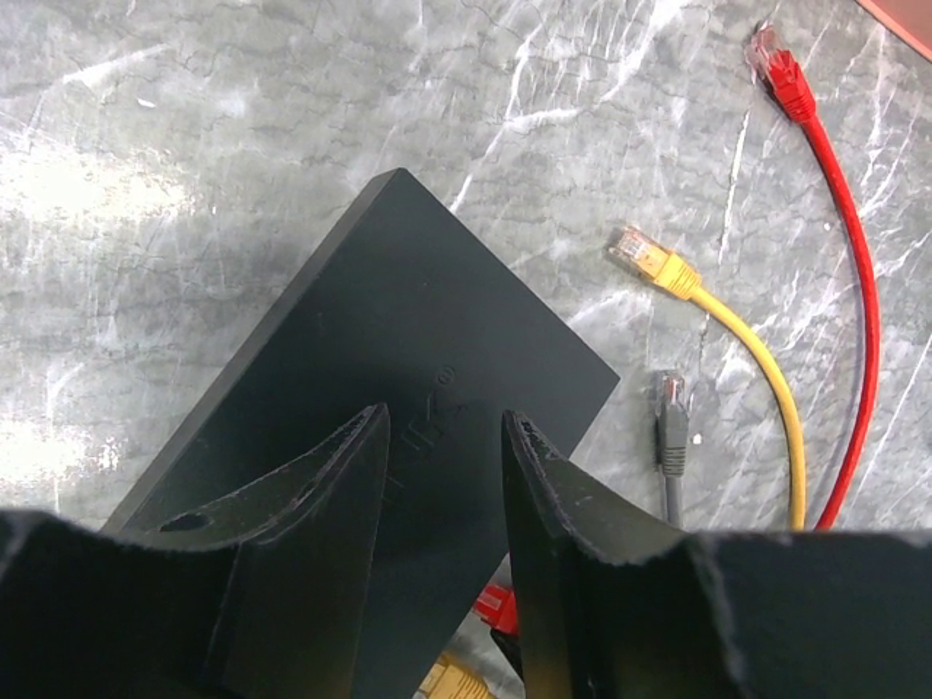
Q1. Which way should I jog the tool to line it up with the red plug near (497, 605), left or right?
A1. right

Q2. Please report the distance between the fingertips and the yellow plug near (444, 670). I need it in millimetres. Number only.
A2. 94

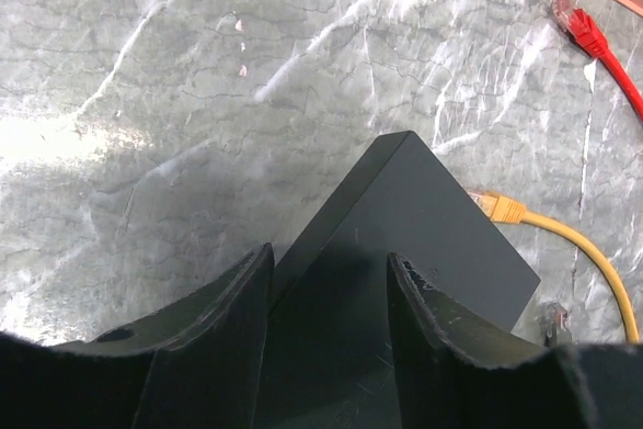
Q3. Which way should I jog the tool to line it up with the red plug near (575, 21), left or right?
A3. right

